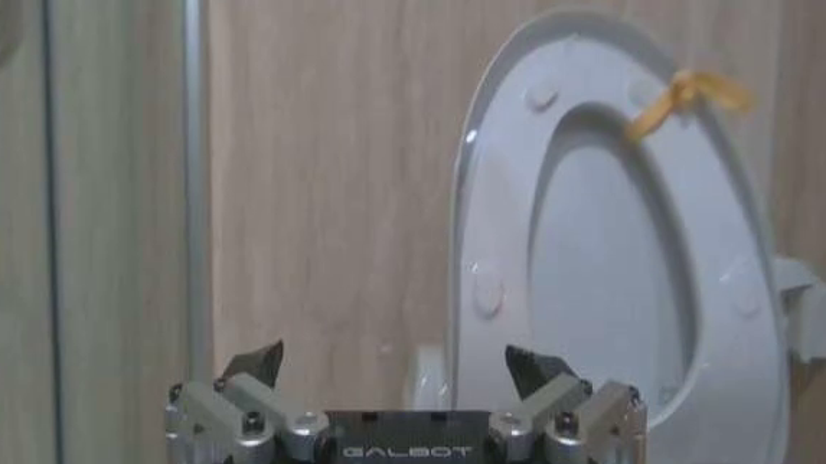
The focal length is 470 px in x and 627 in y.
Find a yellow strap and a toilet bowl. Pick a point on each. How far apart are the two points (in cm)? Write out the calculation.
Yellow strap: at (688, 85), depth ≈ 53.5 cm
Toilet bowl: at (611, 254), depth ≈ 58.2 cm
Difference in the image plane ≈ 16.4 cm
Depth difference = 58.2 - 53.5 = 4.7 cm
Total distance = sqrt(difference in the image plane^2 + depth difference^2) = sqrt(16.4^2 + 4.7^2) = 17.1 cm
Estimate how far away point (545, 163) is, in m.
0.57
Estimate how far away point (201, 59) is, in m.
0.81
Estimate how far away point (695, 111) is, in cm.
54.6
